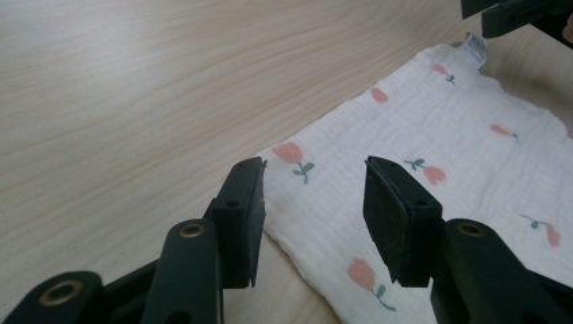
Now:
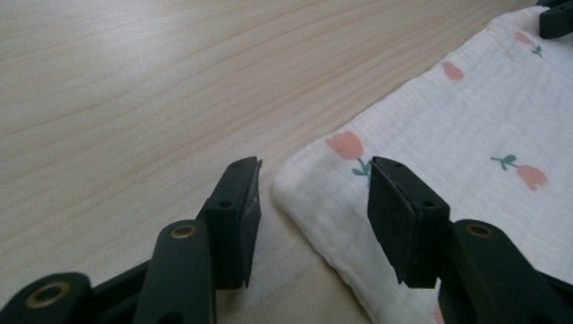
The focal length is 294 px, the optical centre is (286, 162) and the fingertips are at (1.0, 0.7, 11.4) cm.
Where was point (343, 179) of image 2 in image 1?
[285, 177]
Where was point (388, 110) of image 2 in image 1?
[324, 125]
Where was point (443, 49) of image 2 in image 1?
[374, 78]
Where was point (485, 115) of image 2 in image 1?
[403, 129]
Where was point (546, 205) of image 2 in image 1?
[442, 196]
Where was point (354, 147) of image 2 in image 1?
[295, 154]
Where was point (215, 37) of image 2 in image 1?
[188, 70]
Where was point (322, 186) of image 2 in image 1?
[268, 183]
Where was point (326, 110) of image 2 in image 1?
[274, 126]
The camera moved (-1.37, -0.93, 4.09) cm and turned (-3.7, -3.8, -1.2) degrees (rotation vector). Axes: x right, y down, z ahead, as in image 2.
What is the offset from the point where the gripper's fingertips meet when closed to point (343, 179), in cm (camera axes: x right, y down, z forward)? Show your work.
Same point in image 1: (285, 177)
Lens distortion: small
With the camera's turn undone = (285, 177) rotated by (3.7, 3.8, 1.2) degrees = (304, 158)
Disparity in x = 304 - 343 = -39 px
Pixels from centre = 304 - 286 = 18 px
Depth = (focal length * move right - pixels from centre * move ahead) / disparity = (294 * (-1.37) - 18 * 4.09) / (-39) = (-402.78 - 73.62) / (-39) = -476.4 / (-39) = 12.2 cm
Right of the camera = (x - centre x) * depth / focal length = (343 - 286) * 12.2 / 294 = 2.4 cm
Down from the camera = (y - centre y) * depth / focal length = (179 - 162) * 12.2 / 294 = 0.7 cm
From the fingertips = (right, down, depth) - fingertips = (2.4, 0.7, 12.2) - (1.0, 0.7, 11.4) = (1.4, 0.0, 0.8) cm
Between the fingers? maybe
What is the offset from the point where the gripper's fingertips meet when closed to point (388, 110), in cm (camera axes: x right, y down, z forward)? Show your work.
Same point in image 1: (324, 125)
Lens distortion: small
With the camera's turn undone = (324, 125) rotated by (3.7, 3.8, 1.2) degrees = (346, 106)
Disparity in x = 346 - 388 = -42 px
Pixels from centre = 346 - 286 = 60 px
Depth = (focal length * move right - pixels from centre * move ahead) / disparity = (294 * (-1.37) - 60 * 4.09) / (-42) = (-402.78 - 245.4) / (-42) = -648.18 / (-42) = 15.4 cm
Right of the camera = (x - centre x) * depth / focal length = (388 - 286) * 15.4 / 294 = 5.3 cm
Down from the camera = (y - centre y) * depth / focal length = (110 - 162) * 15.4 / 294 = -2.7 cm
From the fingertips = (right, down, depth) - fingertips = (5.3, -2.7, 15.4) - (1.0, 0.7, 11.4) = (4.3, -3.4, 4.0) cm
Between the fingers? no
